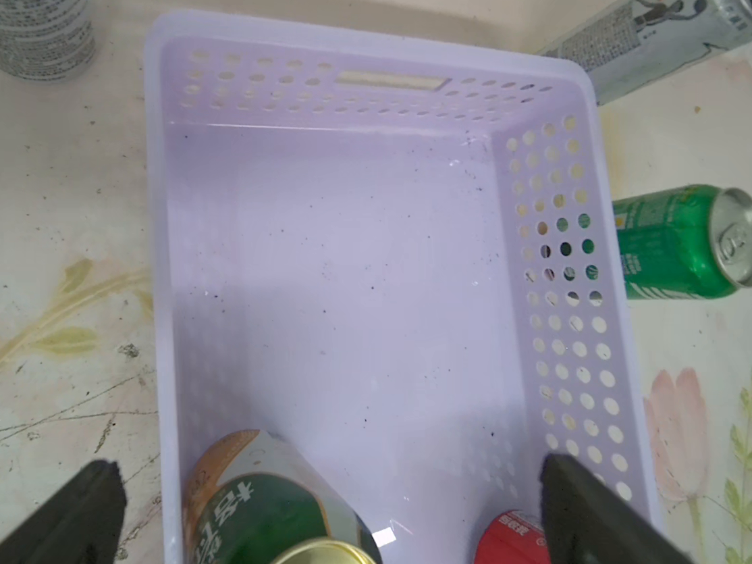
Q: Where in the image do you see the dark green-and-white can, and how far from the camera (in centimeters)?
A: 272,533, 15.1 cm
